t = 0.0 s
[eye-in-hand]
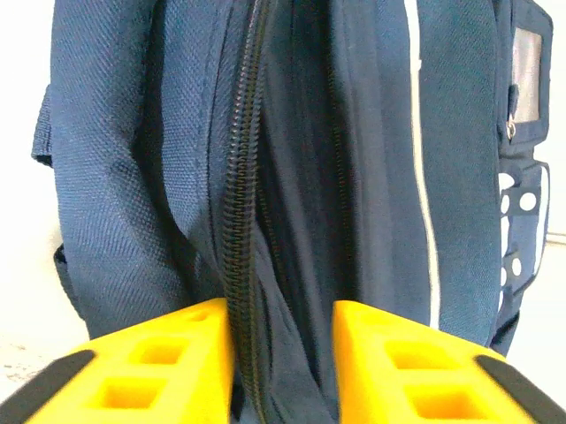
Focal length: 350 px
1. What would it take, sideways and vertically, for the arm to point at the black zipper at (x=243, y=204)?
left 0.4 inches / up 1.4 inches
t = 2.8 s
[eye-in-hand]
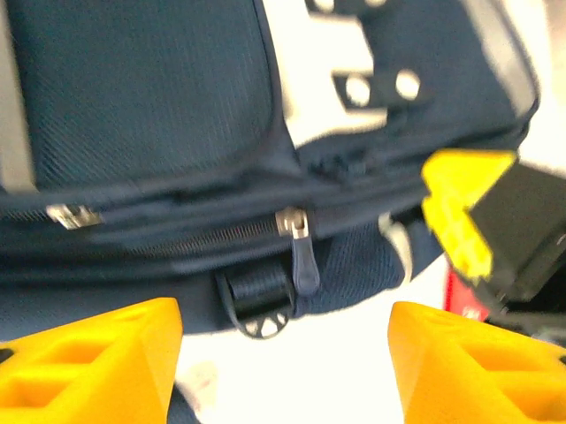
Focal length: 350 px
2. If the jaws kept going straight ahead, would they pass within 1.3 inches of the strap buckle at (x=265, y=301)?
no
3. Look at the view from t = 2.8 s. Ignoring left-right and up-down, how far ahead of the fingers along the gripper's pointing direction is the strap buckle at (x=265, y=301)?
2.1 inches
